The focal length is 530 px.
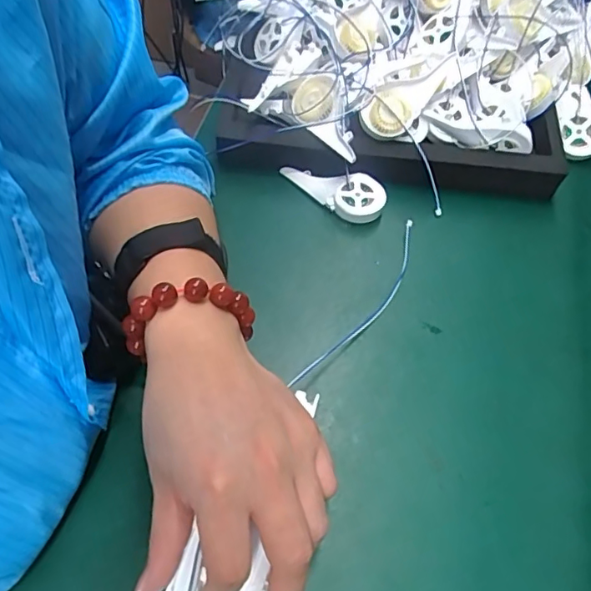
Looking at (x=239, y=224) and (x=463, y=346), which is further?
(x=239, y=224)

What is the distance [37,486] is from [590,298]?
0.409 m

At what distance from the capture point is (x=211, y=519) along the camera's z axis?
0.238 m

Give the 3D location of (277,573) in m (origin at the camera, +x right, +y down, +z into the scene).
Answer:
(-0.009, 0.133, 0.252)

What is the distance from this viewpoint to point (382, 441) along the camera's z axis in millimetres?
350

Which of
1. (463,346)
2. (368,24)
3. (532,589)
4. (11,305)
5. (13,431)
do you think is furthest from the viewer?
(368,24)

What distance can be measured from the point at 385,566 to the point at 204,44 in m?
0.510

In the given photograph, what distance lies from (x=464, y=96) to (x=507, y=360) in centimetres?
24.6

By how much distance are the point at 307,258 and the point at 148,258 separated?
14.3 centimetres

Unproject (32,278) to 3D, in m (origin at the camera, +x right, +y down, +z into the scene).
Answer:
(-0.115, -0.008, 0.232)

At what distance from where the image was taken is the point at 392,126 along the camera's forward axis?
0.441m

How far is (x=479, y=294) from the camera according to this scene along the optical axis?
0.414 m

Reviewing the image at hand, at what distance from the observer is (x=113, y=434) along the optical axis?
342 mm

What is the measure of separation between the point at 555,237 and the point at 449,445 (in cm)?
20.9

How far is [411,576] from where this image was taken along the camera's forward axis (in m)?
0.305

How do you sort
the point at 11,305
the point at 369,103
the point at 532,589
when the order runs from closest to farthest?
the point at 11,305, the point at 532,589, the point at 369,103

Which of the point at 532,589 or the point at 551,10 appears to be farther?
the point at 551,10

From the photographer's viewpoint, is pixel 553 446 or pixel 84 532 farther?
pixel 553 446

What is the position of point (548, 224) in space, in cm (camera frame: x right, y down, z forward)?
(21.5, -6.0, 45.0)

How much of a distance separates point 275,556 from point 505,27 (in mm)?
462

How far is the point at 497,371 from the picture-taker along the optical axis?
0.383 metres

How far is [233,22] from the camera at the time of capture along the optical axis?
52.4 cm

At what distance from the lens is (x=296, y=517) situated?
0.830 feet
